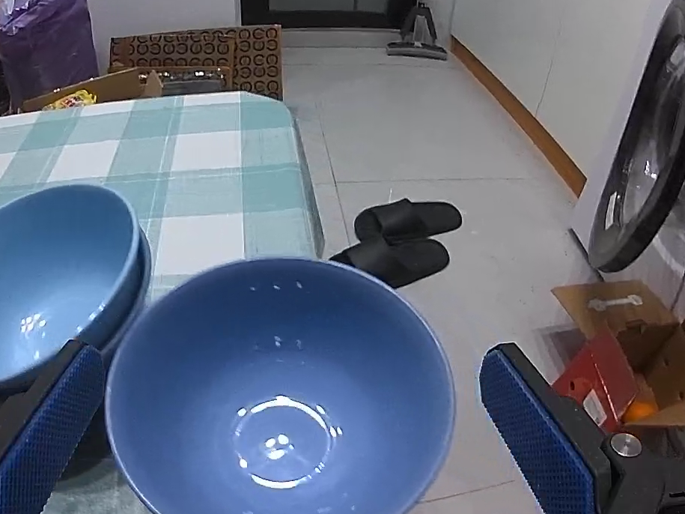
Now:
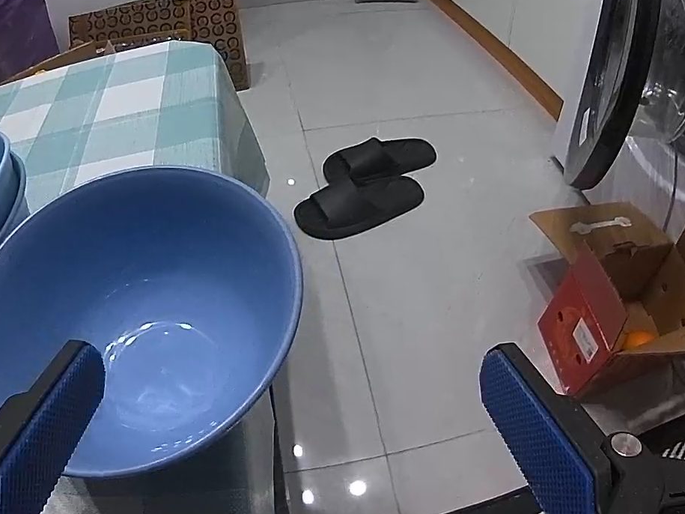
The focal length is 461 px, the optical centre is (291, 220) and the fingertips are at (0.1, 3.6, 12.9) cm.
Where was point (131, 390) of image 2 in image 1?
[252, 461]
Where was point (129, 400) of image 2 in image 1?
[250, 470]
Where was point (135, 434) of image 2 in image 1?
[265, 504]
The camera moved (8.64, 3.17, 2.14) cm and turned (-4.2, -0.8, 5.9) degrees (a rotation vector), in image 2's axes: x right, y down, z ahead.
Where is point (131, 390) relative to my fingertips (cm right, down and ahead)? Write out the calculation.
In image 1: (252, 461)
Lens distortion: too large to triangulate
Estimated depth ≈ 24.5 cm
Right of the camera ≈ -9.4 cm
Down from the camera ≈ 10.0 cm
From the fingertips = (right, down, depth) - fingertips = (-9.4, 10.0, 24.5) - (0.1, 3.6, 12.9) = (-9.5, 6.4, 11.6) cm
If I closed now, would that point be between the fingertips? no
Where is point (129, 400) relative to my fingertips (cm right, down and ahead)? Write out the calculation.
In image 1: (250, 470)
Lens distortion: too large to triangulate
Estimated depth ≈ 24.0 cm
Right of the camera ≈ -9.4 cm
Down from the camera ≈ 10.4 cm
From the fingertips = (right, down, depth) - fingertips = (-9.4, 10.4, 24.0) - (0.1, 3.6, 12.9) = (-9.5, 6.8, 11.1) cm
If I closed now, would that point be between the fingertips? no
